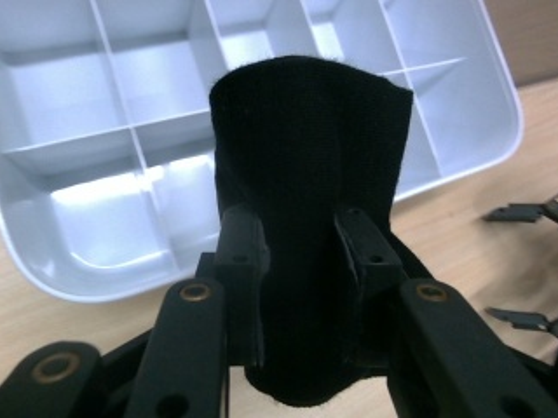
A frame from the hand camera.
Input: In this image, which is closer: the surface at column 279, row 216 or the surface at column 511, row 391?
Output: the surface at column 511, row 391
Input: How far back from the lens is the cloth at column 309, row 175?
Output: around 9.5 centimetres
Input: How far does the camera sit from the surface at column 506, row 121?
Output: around 27.2 centimetres
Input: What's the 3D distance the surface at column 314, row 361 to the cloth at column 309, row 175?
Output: around 4.7 centimetres
